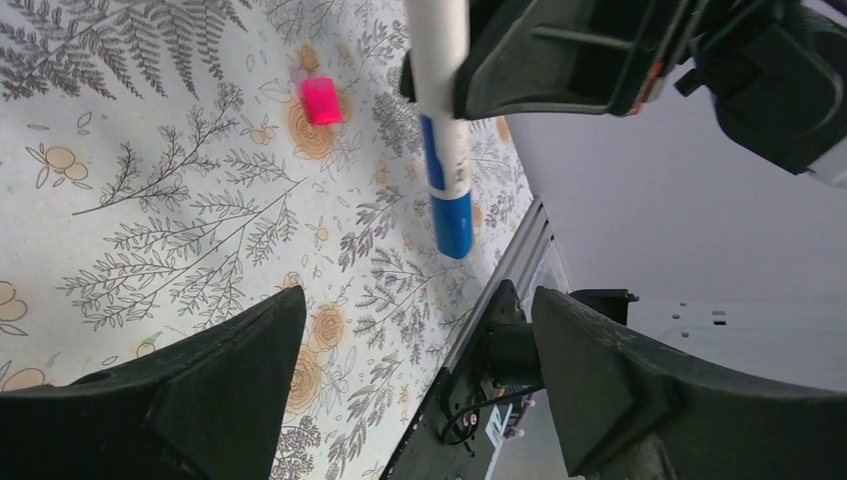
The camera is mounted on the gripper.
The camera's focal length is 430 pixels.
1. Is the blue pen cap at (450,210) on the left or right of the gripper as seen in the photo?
right
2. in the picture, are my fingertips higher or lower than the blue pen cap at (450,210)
lower
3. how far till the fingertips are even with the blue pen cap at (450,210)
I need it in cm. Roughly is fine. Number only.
2
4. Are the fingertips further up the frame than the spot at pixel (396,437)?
yes
